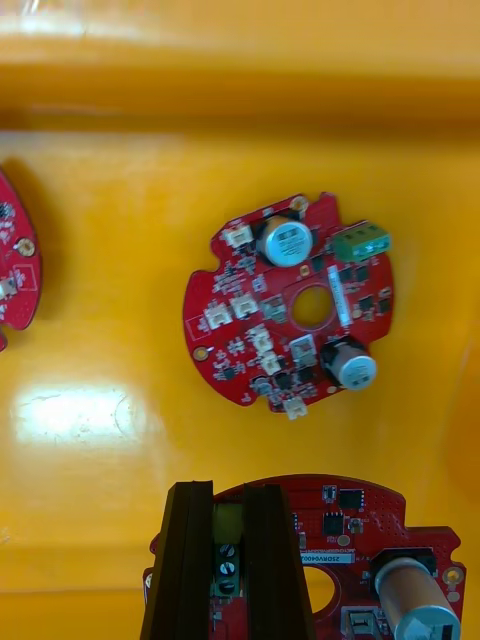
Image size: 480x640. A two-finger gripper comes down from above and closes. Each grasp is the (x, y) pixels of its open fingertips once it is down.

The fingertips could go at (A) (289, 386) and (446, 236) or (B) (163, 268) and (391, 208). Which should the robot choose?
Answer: B

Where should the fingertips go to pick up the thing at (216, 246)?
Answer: [[205, 401], [387, 325]]

